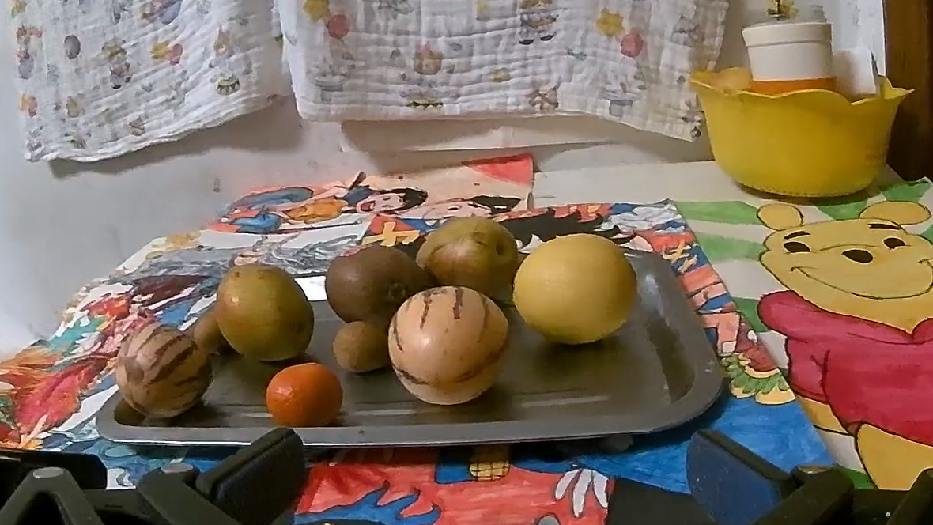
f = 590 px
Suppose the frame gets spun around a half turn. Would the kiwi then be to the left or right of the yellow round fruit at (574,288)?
right

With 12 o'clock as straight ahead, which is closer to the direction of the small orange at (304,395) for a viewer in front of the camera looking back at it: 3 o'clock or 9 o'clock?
3 o'clock

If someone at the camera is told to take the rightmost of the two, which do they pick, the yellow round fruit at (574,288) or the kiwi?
the yellow round fruit

